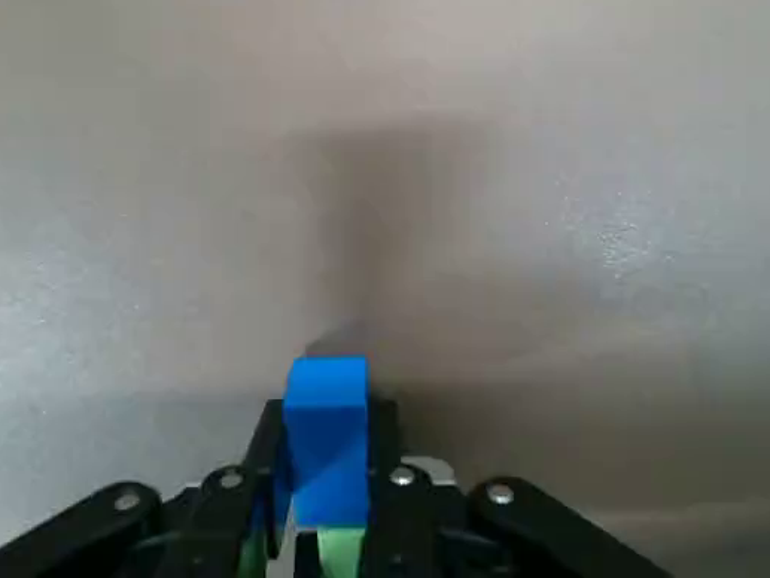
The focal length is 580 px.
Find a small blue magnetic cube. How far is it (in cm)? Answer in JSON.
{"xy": [326, 392], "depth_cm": 13.2}
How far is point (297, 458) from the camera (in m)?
0.13
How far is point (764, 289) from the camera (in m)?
0.14
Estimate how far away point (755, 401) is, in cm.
15.4
